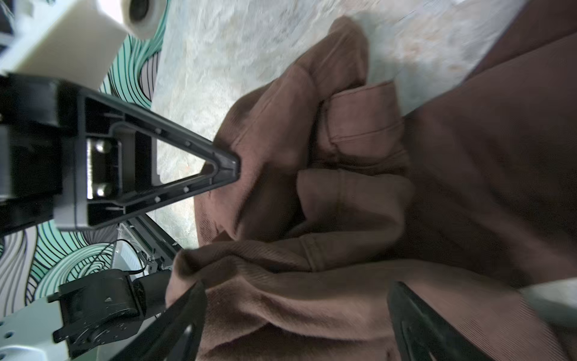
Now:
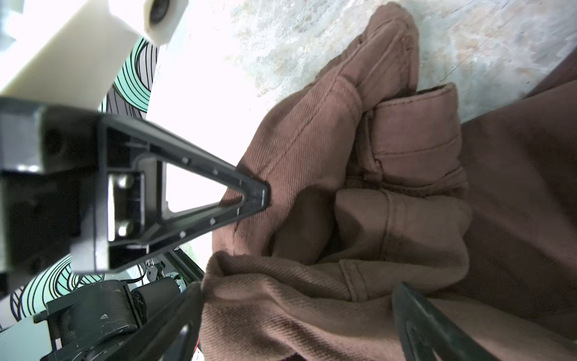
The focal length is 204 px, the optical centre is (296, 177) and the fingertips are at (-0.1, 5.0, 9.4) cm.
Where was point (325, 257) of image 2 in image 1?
[289, 229]
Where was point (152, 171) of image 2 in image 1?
[130, 141]
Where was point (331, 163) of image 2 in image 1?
[290, 135]
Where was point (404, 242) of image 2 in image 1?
[354, 212]
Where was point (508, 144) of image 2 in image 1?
[441, 128]
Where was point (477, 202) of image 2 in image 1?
[420, 180]
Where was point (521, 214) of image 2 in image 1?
[454, 188]
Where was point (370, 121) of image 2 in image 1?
[326, 110]
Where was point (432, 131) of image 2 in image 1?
[373, 116]
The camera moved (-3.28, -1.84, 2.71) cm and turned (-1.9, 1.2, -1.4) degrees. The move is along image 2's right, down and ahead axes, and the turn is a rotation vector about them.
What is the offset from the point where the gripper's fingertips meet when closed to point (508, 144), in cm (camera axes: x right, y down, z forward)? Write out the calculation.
Same point in image 1: (441, 128)
Lens distortion: small
With the camera's turn undone = (441, 128) rotated by (1.9, -1.2, 1.4) degrees = (437, 125)
Parallax in x = 437 - 508 = -71 px
Pixels from centre = 437 - 296 = 141 px
Depth = (focal length × move right - pixels from centre × move ahead) / parallax = (204 × (-3.28) - 141 × 2.71) / (-71) = (-669.12 - 382.11) / (-71) = -1051.23 / (-71) = 14.8 cm
Right of the camera ≈ 15.5 cm
Down from the camera ≈ -2.3 cm
From the fingertips = (right, down, depth) - fingertips = (15.5, -2.3, 14.8) - (-0.1, 5.0, 9.4) = (15.6, -7.3, 5.4) cm
Between the fingers? no
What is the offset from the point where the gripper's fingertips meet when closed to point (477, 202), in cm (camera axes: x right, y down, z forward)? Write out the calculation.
Same point in image 1: (420, 180)
Lens distortion: small
With the camera's turn undone = (420, 180) rotated by (1.9, -1.2, 1.4) degrees = (414, 176)
Parallax in x = 414 - 477 = -63 px
Pixels from centre = 414 - 296 = 118 px
Depth = (focal length × move right - pixels from centre × move ahead) / parallax = (204 × (-3.28) - 118 × 2.71) / (-63) = (-669.12 - 319.78) / (-63) = -988.9 / (-63) = 15.7 cm
Right of the camera = (x - centre x) × depth / focal length = (477 - 296) × 15.7 / 204 = 13.9 cm
Down from the camera = (y - centre y) × depth / focal length = (202 - 177) × 15.7 / 204 = 1.9 cm
From the fingertips = (right, down, depth) - fingertips = (13.9, 1.9, 15.7) - (-0.1, 5.0, 9.4) = (14.0, -3.1, 6.3) cm
Between the fingers? no
